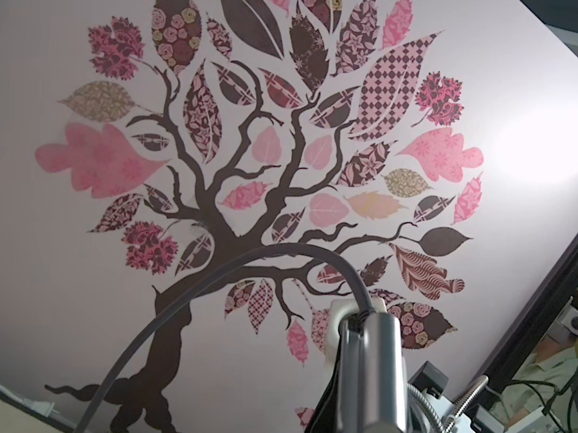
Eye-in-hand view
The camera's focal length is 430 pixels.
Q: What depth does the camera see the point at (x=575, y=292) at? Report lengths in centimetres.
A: 70.6 cm.
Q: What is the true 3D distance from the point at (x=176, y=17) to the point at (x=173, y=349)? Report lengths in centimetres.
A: 50.1 cm.
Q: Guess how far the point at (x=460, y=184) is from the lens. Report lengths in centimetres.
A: 71.6 cm.
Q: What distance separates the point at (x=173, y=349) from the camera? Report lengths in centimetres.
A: 77.6 cm.
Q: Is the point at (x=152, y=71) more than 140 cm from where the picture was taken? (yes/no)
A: No.
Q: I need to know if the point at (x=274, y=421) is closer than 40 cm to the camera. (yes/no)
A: No.
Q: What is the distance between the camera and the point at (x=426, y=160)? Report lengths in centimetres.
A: 71.2 cm.
